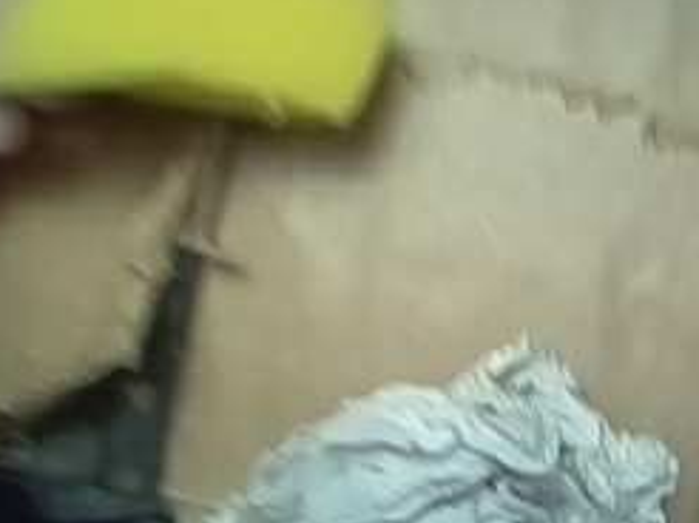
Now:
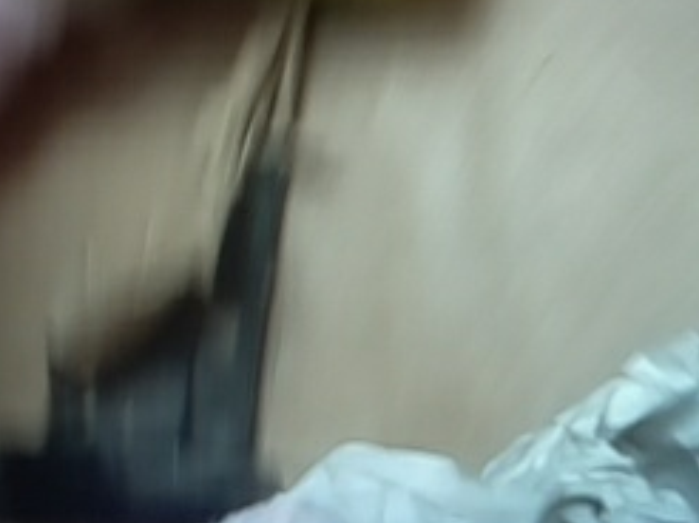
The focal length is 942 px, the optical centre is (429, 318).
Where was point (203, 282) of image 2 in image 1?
[131, 366]
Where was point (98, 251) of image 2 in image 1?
[36, 316]
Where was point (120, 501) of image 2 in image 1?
out of view
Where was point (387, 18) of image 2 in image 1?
[297, 146]
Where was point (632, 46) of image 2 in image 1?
[496, 194]
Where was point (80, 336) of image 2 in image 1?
[21, 407]
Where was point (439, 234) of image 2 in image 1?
[324, 332]
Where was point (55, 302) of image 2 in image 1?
out of view
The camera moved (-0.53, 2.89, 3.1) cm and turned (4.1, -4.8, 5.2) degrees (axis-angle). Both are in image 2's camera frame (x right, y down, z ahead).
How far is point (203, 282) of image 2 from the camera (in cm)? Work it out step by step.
Same point in image 1: (131, 366)
Lens distortion: small
With the camera's turn undone = (131, 366) rotated by (-4.1, 4.8, -5.2) degrees = (222, 455)
Disparity in y = 455 - 282 = 173 px
Pixels from centre = 455 - 318 = 137 px
Depth = (focal length * move down - pixels from centre * move ahead) / disparity = (942 * 2.89 - 137 * 3.1) / 173 = (2722.38 - 424.7) / 173 = 2297.68 / 173 = 13.3 cm
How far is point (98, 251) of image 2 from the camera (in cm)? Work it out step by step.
Same point in image 1: (36, 316)
Lens distortion: small
With the camera's turn undone = (36, 316) rotated by (-4.1, 4.8, -5.2) degrees = (129, 414)
Disparity in y = 414 - 251 = 163 px
Pixels from centre = 414 - 318 = 96 px
Depth = (focal length * move down - pixels from centre * move ahead) / disparity = (942 * 2.89 - 96 * 3.1) / 163 = (2722.38 - 297.6) / 163 = 2424.78 / 163 = 14.9 cm
